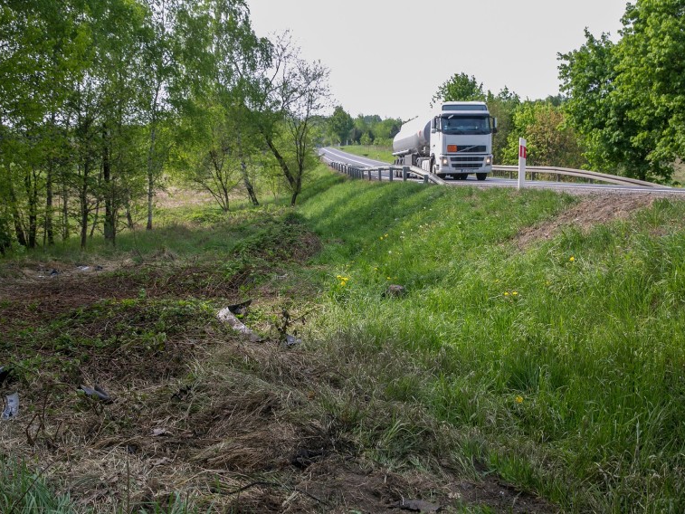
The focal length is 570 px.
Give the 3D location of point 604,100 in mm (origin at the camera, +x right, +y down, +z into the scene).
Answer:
(13893, -8291, 29756)

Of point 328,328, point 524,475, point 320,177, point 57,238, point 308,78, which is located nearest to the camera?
point 524,475

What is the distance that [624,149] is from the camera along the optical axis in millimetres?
29208

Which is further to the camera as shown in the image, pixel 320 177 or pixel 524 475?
pixel 320 177

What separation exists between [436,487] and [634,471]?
4.25 feet

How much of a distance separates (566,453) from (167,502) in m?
2.57

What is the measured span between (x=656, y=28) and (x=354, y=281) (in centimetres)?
2317

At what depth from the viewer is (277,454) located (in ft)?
12.0

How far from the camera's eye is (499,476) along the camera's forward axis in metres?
3.64

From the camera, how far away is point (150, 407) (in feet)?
14.6

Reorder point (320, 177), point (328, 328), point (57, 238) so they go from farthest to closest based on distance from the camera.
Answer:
1. point (320, 177)
2. point (57, 238)
3. point (328, 328)

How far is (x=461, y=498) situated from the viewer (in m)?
3.31

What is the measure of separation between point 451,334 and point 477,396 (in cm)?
169

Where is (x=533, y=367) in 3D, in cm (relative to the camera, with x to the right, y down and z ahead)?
(181, 105, 531)

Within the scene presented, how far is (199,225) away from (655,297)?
21942 millimetres

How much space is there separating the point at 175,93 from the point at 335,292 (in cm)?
1941

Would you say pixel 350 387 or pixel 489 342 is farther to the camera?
pixel 489 342

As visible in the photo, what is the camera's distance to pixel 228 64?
104ft

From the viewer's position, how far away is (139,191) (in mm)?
19378

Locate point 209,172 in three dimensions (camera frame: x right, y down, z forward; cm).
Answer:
(-729, -464, 3117)

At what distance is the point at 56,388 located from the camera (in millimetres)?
4800

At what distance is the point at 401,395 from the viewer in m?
4.82

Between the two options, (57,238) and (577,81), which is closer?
(57,238)
